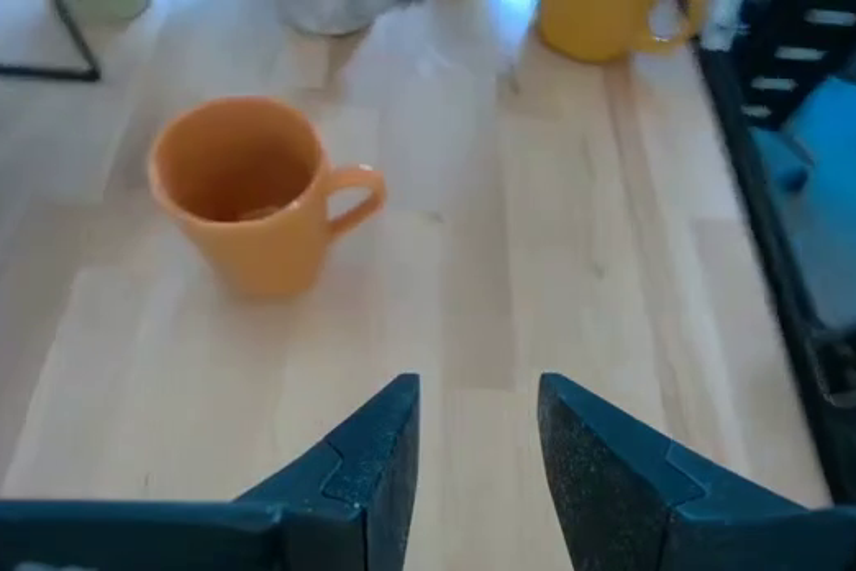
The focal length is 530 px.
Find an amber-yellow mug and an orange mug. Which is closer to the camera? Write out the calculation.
Amber-yellow mug: at (596, 30), depth ~ 44.4 cm
Orange mug: at (246, 181), depth ~ 33.1 cm
Comparison: 33.1 < 44.4
Answer: orange mug
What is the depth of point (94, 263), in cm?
34.7
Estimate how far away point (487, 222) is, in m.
0.39
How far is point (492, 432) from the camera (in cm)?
32.0
